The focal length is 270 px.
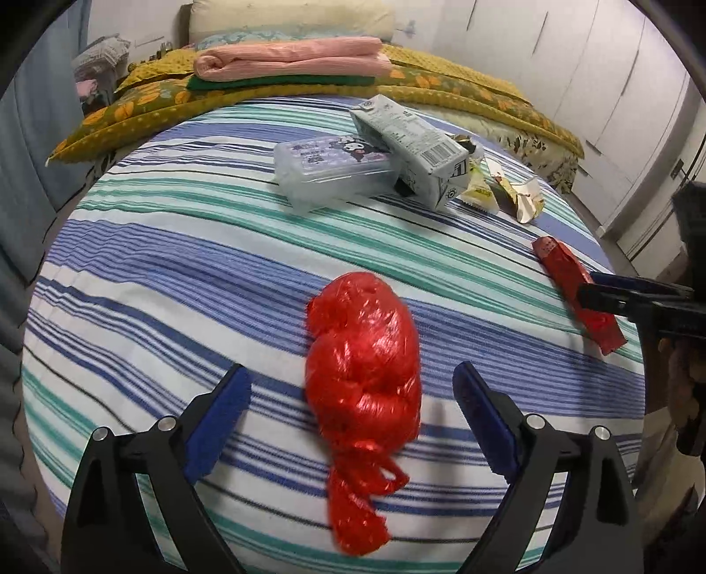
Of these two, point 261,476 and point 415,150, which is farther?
point 415,150

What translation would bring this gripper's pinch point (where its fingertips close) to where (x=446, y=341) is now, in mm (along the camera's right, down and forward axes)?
(54, -8, 16)

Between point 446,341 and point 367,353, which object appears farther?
point 446,341

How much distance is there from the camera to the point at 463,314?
0.160 metres

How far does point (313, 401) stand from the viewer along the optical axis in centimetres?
9.7

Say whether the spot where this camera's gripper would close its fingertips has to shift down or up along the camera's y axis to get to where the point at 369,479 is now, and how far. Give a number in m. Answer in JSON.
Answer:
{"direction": "down", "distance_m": 0.039}

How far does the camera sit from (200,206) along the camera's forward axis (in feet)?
0.584

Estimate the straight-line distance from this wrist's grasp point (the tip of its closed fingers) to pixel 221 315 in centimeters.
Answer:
7.4

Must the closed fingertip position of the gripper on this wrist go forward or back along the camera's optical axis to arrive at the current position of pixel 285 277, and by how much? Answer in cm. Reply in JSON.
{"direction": "forward", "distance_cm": 2.3}

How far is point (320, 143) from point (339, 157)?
28 mm

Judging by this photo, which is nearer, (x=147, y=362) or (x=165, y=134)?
(x=147, y=362)

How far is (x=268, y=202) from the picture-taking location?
190 millimetres

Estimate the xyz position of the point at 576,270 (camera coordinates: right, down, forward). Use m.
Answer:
(0.193, -0.022, 0.173)

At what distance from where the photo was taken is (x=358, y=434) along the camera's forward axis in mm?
89

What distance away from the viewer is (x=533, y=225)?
0.246 m

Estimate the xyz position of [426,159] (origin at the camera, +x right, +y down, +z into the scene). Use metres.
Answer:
(0.052, -0.095, 0.168)

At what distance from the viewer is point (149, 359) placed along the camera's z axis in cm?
11.1

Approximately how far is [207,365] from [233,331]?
0.023 m

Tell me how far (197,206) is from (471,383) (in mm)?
213

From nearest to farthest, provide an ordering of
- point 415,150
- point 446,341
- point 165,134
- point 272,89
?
point 446,341 → point 415,150 → point 165,134 → point 272,89

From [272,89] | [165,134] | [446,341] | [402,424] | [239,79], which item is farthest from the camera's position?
[272,89]

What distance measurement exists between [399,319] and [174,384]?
113 millimetres

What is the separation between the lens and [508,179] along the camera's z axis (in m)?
0.303

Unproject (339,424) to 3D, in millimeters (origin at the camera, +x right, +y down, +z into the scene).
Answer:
(-5, 47, 91)

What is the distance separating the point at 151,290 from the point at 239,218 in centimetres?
8.0

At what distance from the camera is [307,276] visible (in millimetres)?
157

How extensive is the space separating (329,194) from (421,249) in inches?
3.03
